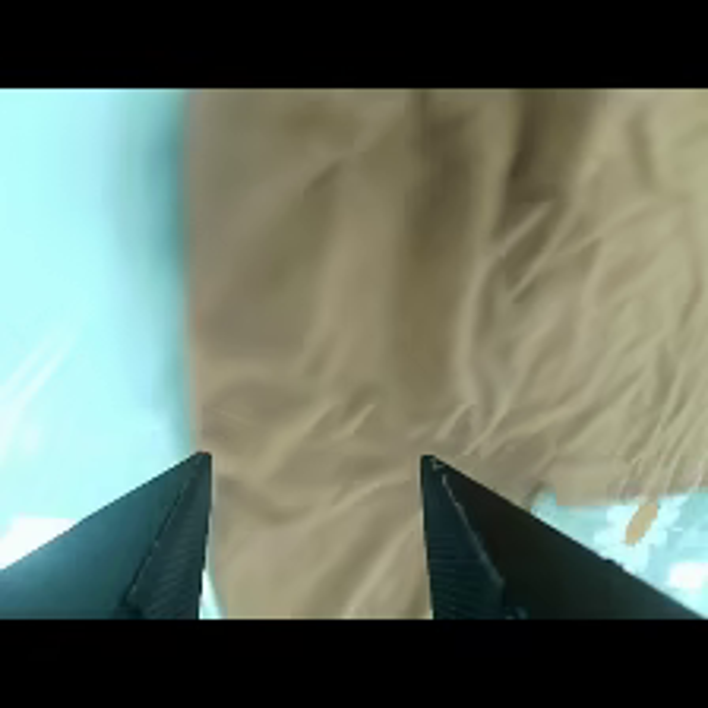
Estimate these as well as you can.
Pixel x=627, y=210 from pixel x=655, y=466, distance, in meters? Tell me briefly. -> Measured point to point, pixel x=627, y=210 and pixel x=655, y=466 are 0.204 m apart.
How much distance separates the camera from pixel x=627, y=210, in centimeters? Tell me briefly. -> Measured from the camera, pixel x=627, y=210 is 36.2 cm away.
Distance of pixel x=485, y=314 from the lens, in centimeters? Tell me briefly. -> Pixel x=485, y=314 sits 32.7 cm from the camera.
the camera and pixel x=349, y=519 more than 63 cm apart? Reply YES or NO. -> NO
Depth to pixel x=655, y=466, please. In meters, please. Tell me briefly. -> The camera sees pixel x=655, y=466 at a depth of 0.493 m.
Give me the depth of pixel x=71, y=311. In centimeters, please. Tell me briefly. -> The distance between the lens and pixel x=71, y=311 is 21.8 cm.
